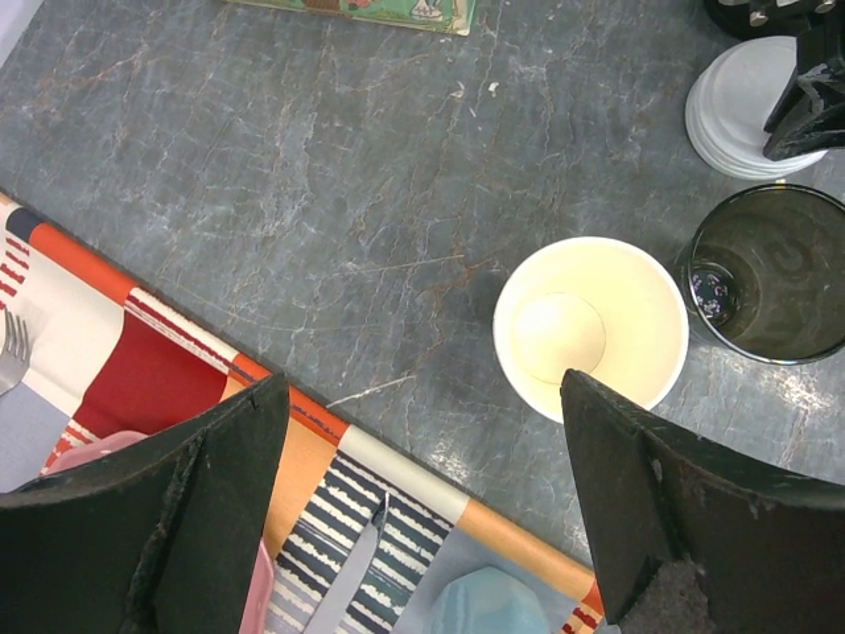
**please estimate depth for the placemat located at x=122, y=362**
376 mm

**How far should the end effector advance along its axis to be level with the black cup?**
145 mm

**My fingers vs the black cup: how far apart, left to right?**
right by 206 mm

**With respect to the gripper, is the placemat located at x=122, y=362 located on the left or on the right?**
left

